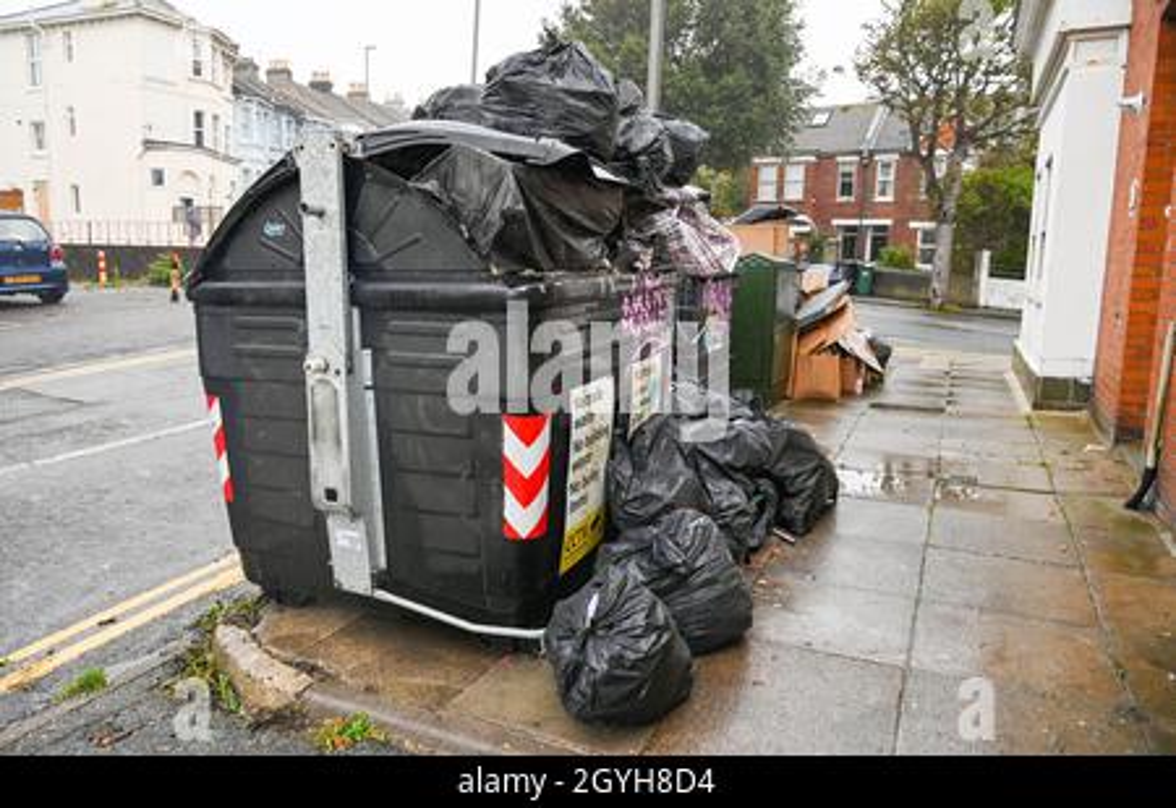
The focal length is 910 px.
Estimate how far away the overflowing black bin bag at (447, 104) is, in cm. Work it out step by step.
Endpoints: (411, 114), (482, 117)
Real size ≈ 34.9 cm
Apparent size = sqrt((482 - 411)^2 + (117 - 114)^2) = 71 px
Depth = focal length * real size / apparent size = 910 * 34.9 / 71 = 447.3 cm
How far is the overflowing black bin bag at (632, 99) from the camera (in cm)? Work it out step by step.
Endpoints: (627, 78), (627, 116)
Real size ≈ 22.4 cm
Apparent size = 116 - 78 = 38 px
Depth = focal length * real size / apparent size = 910 * 22.4 / 38 = 536.4 cm
